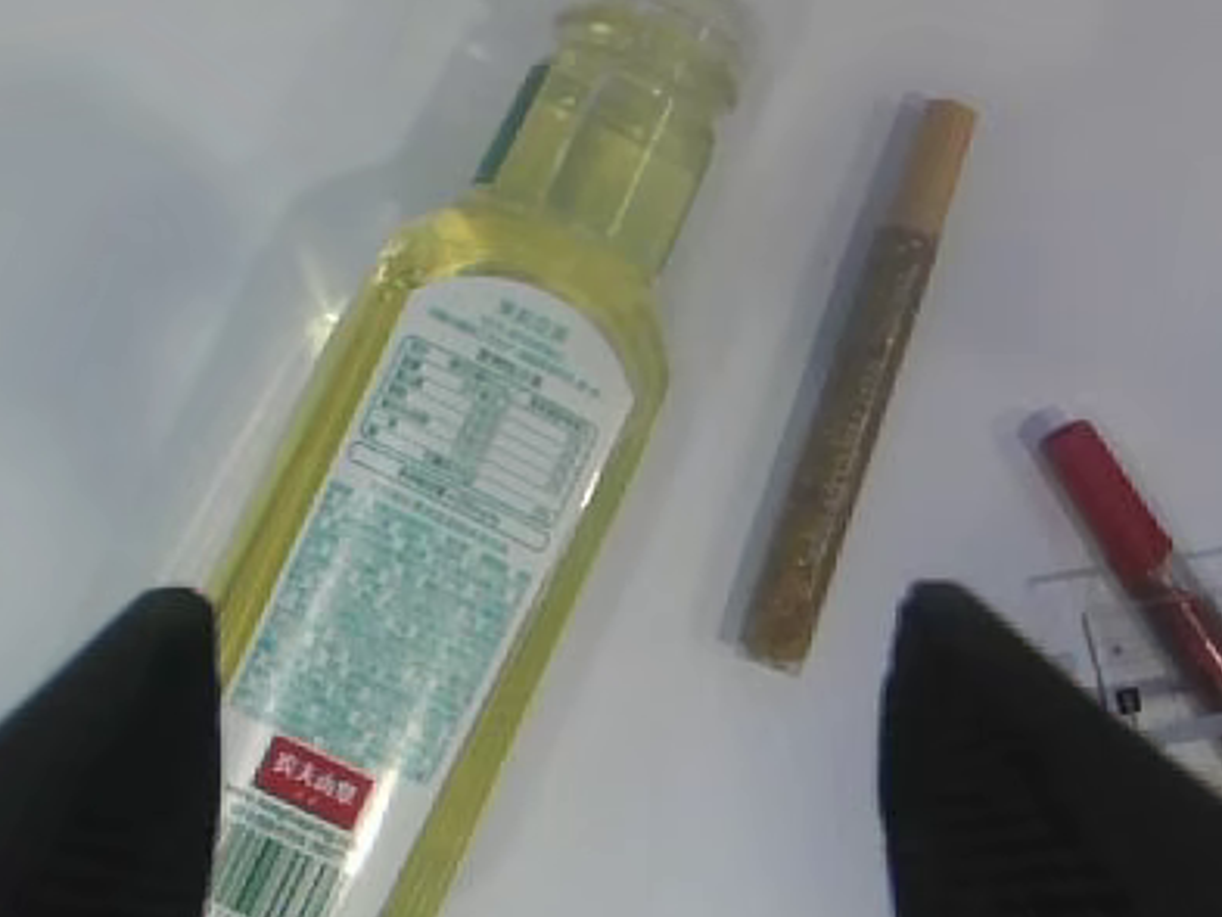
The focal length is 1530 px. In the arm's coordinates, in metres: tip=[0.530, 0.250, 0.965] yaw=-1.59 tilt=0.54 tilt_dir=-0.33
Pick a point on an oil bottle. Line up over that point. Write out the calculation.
Oil bottle: pixel (467, 589)
Where the gripper would land: (394, 593)
Gap right in the picture ≈ 0.012 m
Gap up in the picture ≈ 0.001 m
Picture right, in the arm's axes = (cos(yaw), sin(yaw)) = (cos(-1.59), sin(-1.59)) = (-0.019, -1.000)
Picture up, in the arm's axes = (-sin(yaw), cos(yaw)) = (1.000, -0.019)
Move = gap right · picture right + gap up · picture up = 0.012 · (-0.019, -1.000) + 0.001 · (1.000, -0.019) = (0.001, -0.012) m
Target = tip + move = (0.530, 0.250) + (0.001, -0.012) = (0.531, 0.238) m
Length of the move = √(0.001² + (-0.012)²) = 0.012 m
Already lined up (within 0.02 m)? 0.012 < 0.02, so yes
